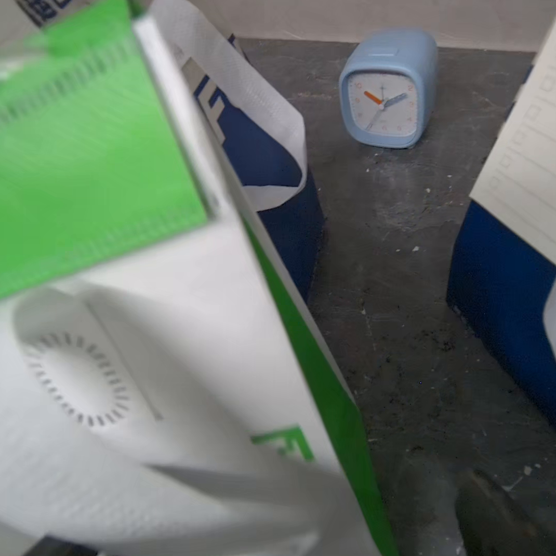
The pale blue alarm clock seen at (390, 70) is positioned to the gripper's right.
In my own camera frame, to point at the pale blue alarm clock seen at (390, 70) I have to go up.
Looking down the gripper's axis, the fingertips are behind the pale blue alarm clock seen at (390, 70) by twelve inches.
